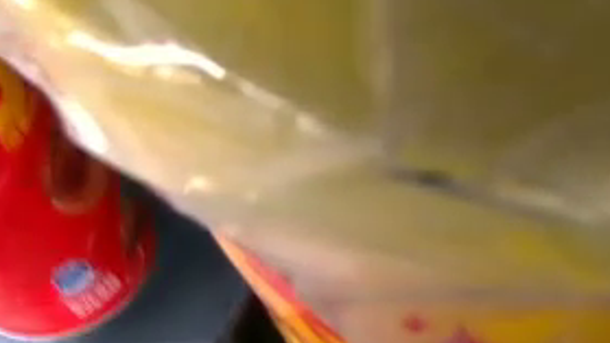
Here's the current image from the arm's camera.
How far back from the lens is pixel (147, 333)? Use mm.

269

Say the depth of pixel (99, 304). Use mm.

219

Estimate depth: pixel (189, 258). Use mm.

278

